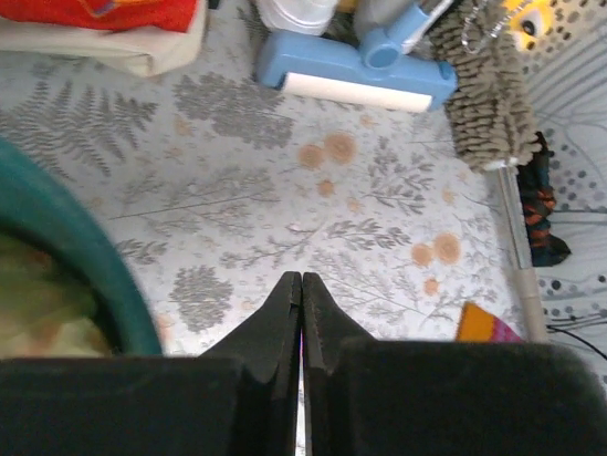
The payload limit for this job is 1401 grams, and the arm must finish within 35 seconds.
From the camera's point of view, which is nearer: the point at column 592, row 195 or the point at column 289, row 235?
point at column 289, row 235
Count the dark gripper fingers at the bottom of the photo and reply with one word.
Two
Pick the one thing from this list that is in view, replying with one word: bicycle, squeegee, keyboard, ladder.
Squeegee
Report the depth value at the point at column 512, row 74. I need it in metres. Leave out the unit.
0.530
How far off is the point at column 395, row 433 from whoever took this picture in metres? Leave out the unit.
0.030
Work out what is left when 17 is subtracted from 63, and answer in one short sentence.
Subtracting 17 from 63 leaves 46.
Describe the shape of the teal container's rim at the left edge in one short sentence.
The visible part of the rim is curved.
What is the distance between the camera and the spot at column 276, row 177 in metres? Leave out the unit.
0.459
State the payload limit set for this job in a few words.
1401 grams
